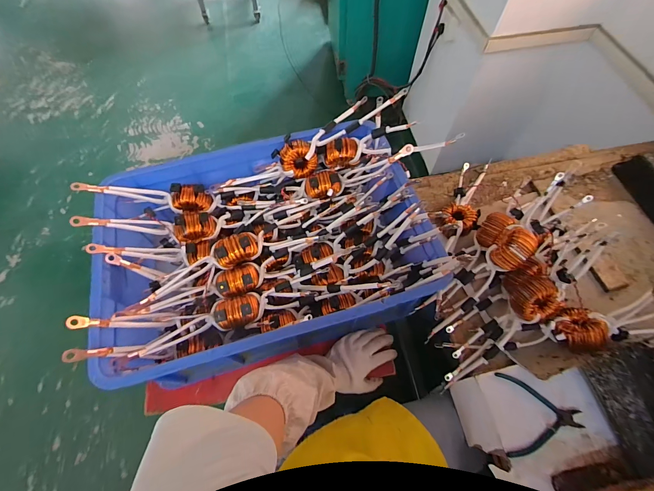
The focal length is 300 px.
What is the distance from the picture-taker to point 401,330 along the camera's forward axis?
1222mm

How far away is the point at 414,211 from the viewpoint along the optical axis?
1.912ft

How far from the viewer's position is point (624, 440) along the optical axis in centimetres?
47.9

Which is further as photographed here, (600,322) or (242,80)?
(242,80)

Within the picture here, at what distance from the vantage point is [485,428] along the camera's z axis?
517 mm

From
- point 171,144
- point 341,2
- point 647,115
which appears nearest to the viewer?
point 647,115

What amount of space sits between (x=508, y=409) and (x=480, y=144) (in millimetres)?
1502

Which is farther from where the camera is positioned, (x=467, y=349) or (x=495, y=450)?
(x=467, y=349)

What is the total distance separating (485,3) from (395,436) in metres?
1.28

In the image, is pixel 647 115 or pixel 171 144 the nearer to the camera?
pixel 647 115

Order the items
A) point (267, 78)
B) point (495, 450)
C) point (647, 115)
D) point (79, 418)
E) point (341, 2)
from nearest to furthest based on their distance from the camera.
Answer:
point (495, 450) < point (647, 115) < point (79, 418) < point (341, 2) < point (267, 78)

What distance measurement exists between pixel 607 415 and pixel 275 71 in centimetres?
230.9

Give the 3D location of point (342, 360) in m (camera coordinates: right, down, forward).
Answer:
(0.031, 0.228, 0.603)

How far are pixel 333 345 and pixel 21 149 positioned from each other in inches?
92.63

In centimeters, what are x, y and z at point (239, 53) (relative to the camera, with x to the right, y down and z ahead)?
(-64.0, -139.4, 221.1)

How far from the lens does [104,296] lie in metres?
0.52

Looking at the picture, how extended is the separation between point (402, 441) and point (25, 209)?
219.9 cm

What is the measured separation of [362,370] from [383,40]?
5.716ft

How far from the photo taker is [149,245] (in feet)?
2.43

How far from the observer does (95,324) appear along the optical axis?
48.4cm

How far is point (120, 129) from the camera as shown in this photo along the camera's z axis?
191.4 cm

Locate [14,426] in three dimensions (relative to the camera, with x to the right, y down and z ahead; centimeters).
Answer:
(-123.3, 71.3, 120.1)

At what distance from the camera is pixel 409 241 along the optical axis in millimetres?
594
